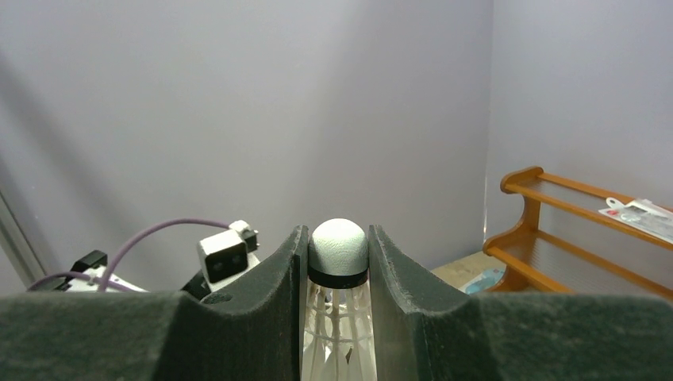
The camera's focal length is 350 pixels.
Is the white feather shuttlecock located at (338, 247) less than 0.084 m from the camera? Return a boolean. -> false
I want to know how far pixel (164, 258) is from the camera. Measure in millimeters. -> It's 723 mm away.
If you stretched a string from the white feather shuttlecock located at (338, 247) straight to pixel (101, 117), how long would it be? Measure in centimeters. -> I get 65.8 cm.
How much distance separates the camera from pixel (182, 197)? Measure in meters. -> 0.695 m.
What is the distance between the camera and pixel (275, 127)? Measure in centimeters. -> Estimated at 71.5 cm.
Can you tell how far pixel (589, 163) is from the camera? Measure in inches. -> Roughly 26.1 in from the viewpoint.
